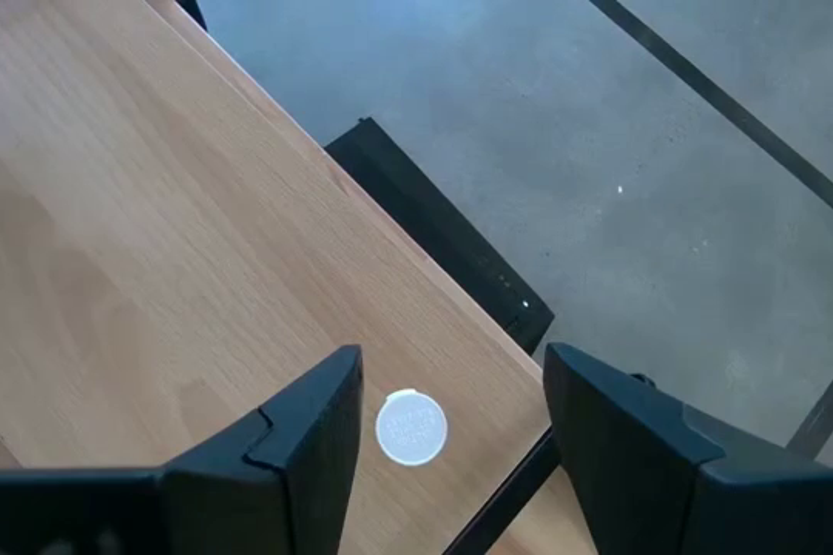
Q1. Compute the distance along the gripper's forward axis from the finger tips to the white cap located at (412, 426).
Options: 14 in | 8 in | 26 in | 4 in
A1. 4 in

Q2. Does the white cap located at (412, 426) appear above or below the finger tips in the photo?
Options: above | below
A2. below

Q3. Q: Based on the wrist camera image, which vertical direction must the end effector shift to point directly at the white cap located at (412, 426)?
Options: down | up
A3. down

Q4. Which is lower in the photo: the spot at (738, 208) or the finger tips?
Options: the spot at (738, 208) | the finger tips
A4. the finger tips

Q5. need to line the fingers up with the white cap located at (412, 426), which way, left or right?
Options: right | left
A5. left

